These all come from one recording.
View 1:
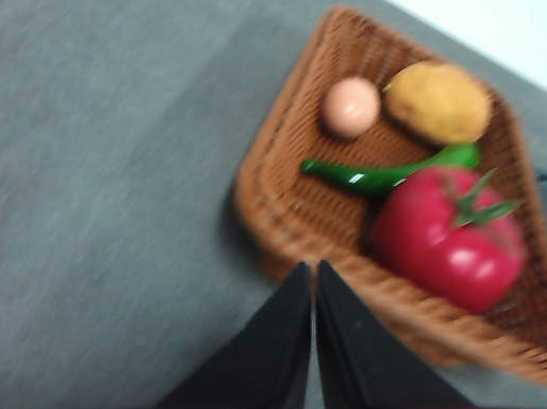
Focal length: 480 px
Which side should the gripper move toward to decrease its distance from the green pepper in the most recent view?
right
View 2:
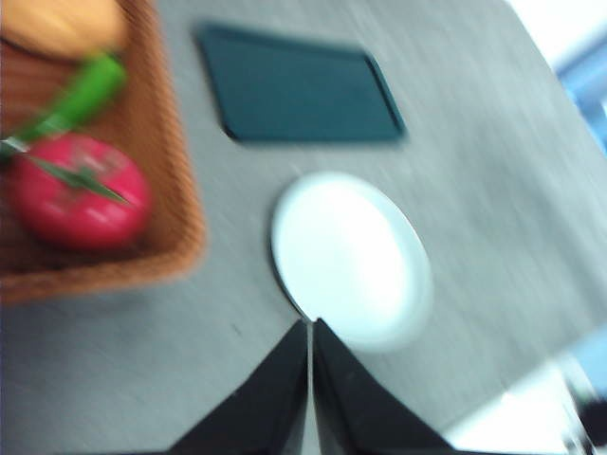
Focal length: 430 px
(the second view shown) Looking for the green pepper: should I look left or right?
left
